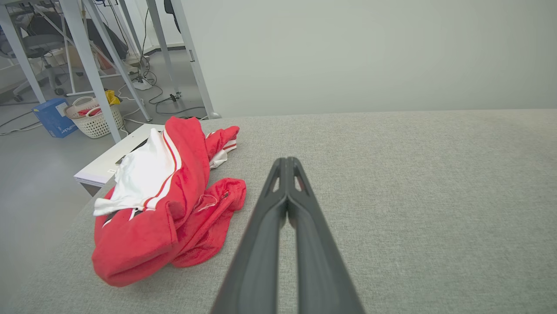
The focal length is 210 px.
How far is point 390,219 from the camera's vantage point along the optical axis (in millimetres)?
235

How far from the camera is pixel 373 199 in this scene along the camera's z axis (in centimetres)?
25.8

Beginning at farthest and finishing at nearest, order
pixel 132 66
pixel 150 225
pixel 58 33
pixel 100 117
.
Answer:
1. pixel 132 66
2. pixel 58 33
3. pixel 100 117
4. pixel 150 225

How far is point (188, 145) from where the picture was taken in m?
0.284

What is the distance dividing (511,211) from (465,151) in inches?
4.22

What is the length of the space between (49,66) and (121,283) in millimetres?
2766

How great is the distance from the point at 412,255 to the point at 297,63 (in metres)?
0.537

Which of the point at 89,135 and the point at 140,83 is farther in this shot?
the point at 140,83

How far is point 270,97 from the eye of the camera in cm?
68.3

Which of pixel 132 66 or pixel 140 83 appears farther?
pixel 132 66

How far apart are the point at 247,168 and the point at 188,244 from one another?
0.142 m

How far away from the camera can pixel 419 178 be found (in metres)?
0.276

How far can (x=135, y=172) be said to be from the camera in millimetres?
257

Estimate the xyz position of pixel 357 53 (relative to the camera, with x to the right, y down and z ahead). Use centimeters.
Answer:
(21.2, -26.0, 56.6)

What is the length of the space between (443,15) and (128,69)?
2587 millimetres

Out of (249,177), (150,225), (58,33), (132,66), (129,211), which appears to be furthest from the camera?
(132,66)

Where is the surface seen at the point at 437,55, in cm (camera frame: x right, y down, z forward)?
(41.5, -24.8, 54.1)

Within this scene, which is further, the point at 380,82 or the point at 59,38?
the point at 59,38

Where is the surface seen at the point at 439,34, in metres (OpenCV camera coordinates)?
(0.397, -0.287, 0.510)

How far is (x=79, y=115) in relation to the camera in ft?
3.872

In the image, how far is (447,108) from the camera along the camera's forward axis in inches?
24.39

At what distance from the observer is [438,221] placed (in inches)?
8.97

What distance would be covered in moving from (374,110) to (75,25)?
110.0cm
